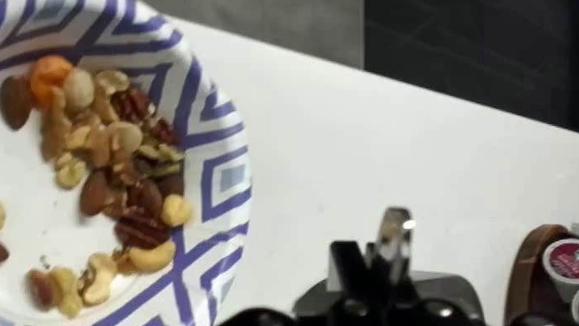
How far does the spoon at (396,238) sit from the spot at (451,89), in centimeters? A rough figure will do. Just the number.
237

which of the spoon at (396,238) and the spot at (126,119) does the camera see from farther away
spot at (126,119)

How far does the camera sit from the spot at (318,45), in centimeters? A rough figure will do. Just the number.
180

